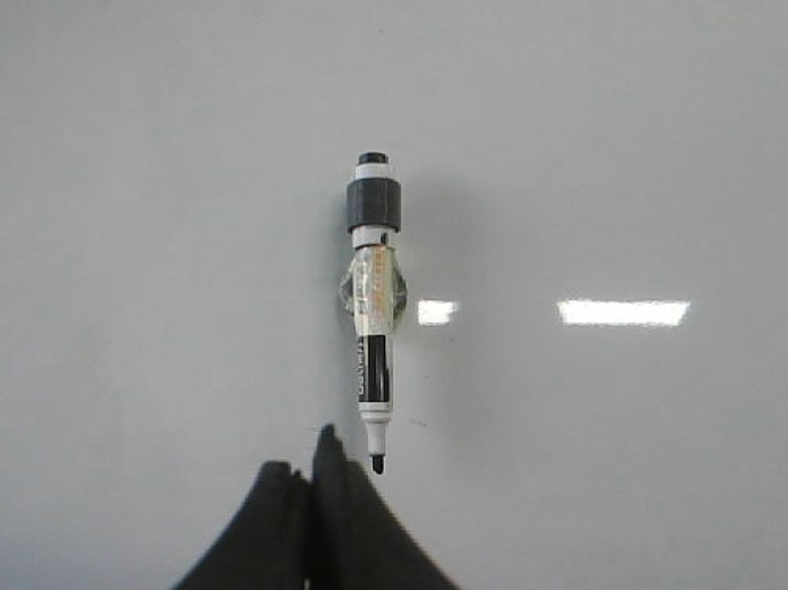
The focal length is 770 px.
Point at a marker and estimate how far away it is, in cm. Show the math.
Location: (373, 290)
Edges: (365, 154), (383, 463)
Apparent size = sqrt((383 - 365)^2 + (463 - 154)^2) = 310 px
True size ≈ 13.4 cm
Depth = focal length * true size / apparent size = 770 * 13.4 / 310 = 33.3 cm
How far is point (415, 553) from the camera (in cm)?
9.2
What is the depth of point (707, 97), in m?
0.354
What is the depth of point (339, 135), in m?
0.362
